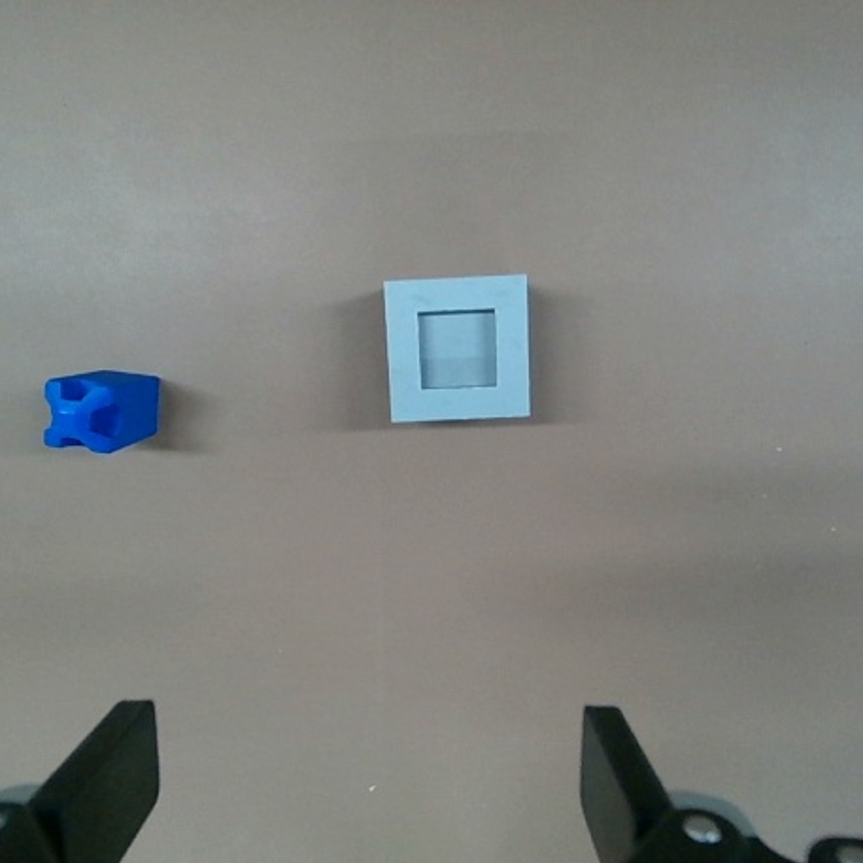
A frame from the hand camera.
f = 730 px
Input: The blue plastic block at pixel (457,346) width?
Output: 8.7 centimeters.
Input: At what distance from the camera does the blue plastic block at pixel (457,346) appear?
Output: 46.8 centimeters.
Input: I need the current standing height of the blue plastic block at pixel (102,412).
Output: 8.9 centimeters.
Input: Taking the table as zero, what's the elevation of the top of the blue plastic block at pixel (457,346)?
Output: 8.0 centimeters.
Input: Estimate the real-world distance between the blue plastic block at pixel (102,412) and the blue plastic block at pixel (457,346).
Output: 23.5 centimeters.
